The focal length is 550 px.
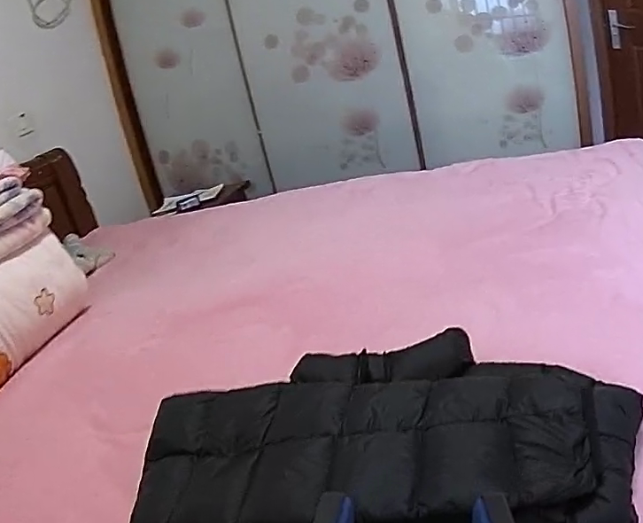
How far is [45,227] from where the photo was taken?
4.007 ft

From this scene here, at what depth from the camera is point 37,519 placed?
1.928 ft

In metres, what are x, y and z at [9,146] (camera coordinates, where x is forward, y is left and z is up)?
(1.913, 1.264, 0.513)

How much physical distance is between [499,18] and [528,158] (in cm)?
86.2

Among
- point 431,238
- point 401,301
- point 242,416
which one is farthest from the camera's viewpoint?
point 431,238

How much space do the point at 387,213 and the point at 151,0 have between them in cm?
187.2

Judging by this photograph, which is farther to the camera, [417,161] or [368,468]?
[417,161]

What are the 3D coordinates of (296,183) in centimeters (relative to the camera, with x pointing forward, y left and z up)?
(256.2, 12.4, 36.7)

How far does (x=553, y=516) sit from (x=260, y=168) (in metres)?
2.373

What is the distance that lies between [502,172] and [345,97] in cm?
106.8

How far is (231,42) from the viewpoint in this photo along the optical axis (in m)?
2.359

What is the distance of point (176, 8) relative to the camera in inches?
92.73

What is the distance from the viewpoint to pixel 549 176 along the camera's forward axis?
130.9cm

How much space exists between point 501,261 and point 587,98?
5.041 ft

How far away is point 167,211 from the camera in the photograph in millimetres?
2303

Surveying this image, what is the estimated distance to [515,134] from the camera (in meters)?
2.178

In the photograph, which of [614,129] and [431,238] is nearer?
[431,238]

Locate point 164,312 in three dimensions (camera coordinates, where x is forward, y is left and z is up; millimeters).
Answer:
(1118, 334, -97)

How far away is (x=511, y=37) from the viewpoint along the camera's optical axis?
6.645ft

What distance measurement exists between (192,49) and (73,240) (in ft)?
3.821

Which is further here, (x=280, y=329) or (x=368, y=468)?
(x=280, y=329)

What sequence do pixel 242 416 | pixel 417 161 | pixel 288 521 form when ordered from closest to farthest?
pixel 288 521 < pixel 242 416 < pixel 417 161

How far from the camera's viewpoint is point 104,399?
83.6 cm
